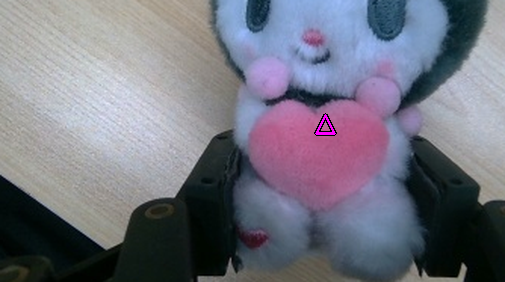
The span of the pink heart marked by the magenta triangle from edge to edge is 0.027 m.
